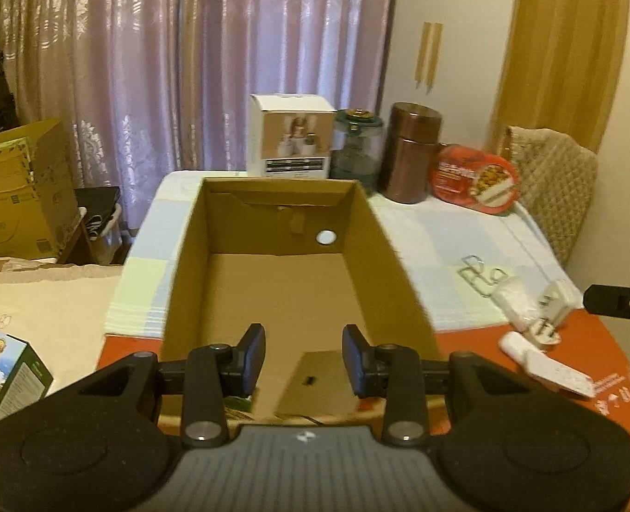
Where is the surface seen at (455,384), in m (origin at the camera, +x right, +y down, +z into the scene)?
(0.038, 0.035, 0.084)

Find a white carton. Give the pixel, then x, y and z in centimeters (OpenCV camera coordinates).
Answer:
(291, 136), at (-4.0, -20.7, 57.5)

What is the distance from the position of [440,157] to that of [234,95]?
1028mm

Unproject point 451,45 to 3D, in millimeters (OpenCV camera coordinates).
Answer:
(418, -633, 847)

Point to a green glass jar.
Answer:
(356, 145)

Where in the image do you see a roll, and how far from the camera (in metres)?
(545,333), 0.420 metres

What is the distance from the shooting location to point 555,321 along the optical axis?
0.441 metres

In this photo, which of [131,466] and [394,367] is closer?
[131,466]

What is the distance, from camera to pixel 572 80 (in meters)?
0.672

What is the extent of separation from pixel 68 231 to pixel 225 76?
34.90 inches

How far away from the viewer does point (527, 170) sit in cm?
76.3

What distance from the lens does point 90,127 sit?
1.308 metres

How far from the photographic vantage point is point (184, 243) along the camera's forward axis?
0.337m

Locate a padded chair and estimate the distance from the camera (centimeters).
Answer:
(551, 185), 80.0 centimeters

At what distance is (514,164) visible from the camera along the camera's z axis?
29.18 inches

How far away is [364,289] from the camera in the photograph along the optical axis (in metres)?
0.449

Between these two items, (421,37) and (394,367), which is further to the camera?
(421,37)

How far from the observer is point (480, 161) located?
68.2 cm

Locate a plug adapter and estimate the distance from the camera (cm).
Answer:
(557, 300), 43.6 cm

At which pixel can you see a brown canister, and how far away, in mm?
[412,152], 651 mm

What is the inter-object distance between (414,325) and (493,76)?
2.433 feet

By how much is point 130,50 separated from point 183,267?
1.373 m

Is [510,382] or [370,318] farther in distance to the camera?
[370,318]
